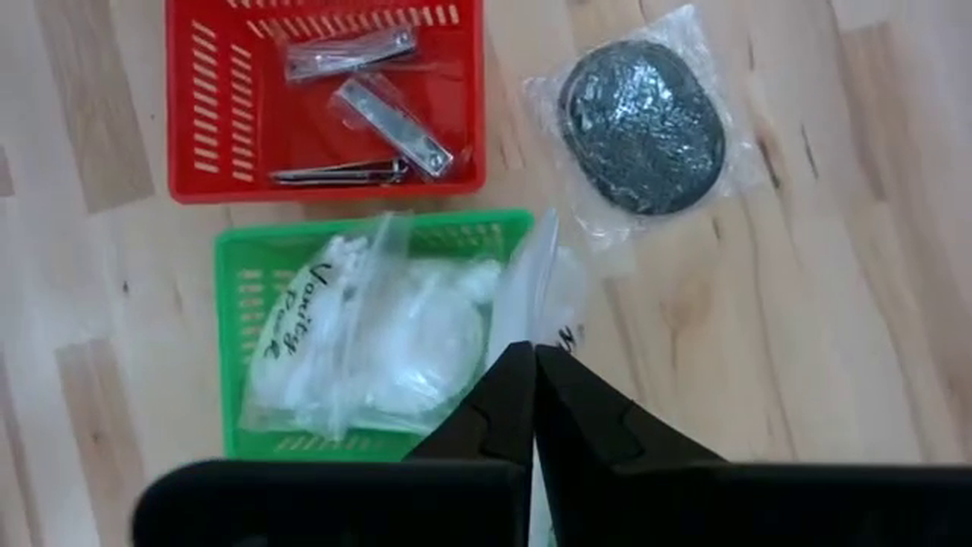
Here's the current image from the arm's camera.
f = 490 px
The dark grey round disc at x=643, y=129 width? Tell me briefly.
To grasp the dark grey round disc at x=643, y=129, the gripper must open about 7.4 cm.

How much distance separates the camera from the red bin at x=258, y=126? Tell me briefly.
The camera is separated from the red bin at x=258, y=126 by 28.4 cm.

What depth does the camera see the dark grey round disc at x=643, y=129 at? Tell me briefly.
The dark grey round disc at x=643, y=129 lies at roughly 25.7 cm from the camera.

